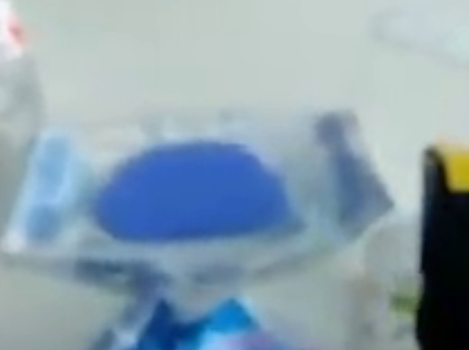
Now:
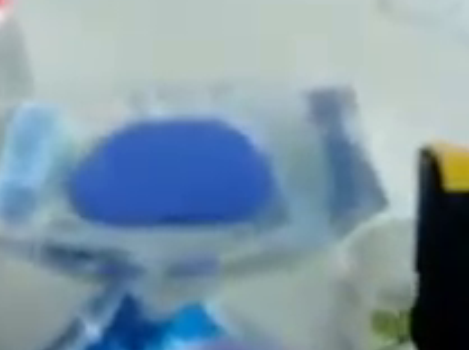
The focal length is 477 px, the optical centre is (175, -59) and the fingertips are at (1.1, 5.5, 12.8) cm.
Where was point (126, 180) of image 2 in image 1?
[148, 200]
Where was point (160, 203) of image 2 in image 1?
[181, 219]
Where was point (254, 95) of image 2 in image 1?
[262, 121]
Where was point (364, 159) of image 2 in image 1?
[370, 172]
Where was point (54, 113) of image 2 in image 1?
[73, 141]
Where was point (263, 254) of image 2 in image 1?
[282, 260]
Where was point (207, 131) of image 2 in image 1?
[220, 155]
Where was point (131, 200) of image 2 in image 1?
[153, 218]
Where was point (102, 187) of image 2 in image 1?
[125, 207]
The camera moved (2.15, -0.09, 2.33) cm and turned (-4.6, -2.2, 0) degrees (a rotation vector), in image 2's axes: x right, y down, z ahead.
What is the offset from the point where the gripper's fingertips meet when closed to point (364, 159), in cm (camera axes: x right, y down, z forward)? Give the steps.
In image 1: (370, 172)
Lens distortion: too large to triangulate
Depth ≈ 20.4 cm
Right of the camera ≈ 9.3 cm
Down from the camera ≈ 10.7 cm
Offset = (right, down, depth) − fingertips = (9.3, 10.7, 20.4) − (1.1, 5.5, 12.8) = (8.2, 5.2, 7.6) cm
If I closed now, would that point be between the fingertips? no
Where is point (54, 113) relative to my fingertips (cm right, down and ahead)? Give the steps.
In image 1: (73, 141)
Lens distortion: large, but it mostly cancels out here
With the camera's turn undone = (73, 141) rotated by (4.6, 2.2, 0) degrees = (95, 96)
Disparity in x = 95 − 54 = 41 px
Pixels from centre = 95 − 175 = -80 px
Depth = (focal length × move right − pixels from centre × move ahead) ÷ disparity = (477 × 2.15 − (-80) × 2.33) ÷ 41 = (1025.55 − (-186.4)) ÷ 41 = 1211.95 ÷ 41 = 29.6 cm
Right of the camera ≈ -8.0 cm
Down from the camera ≈ 11.4 cm
Offset = (right, down, depth) − fingertips = (-8.0, 11.4, 29.6) − (1.1, 5.5, 12.8) = (-9.1, 5.9, 16.8) cm
If I closed now, would that point be between the fingertips? no
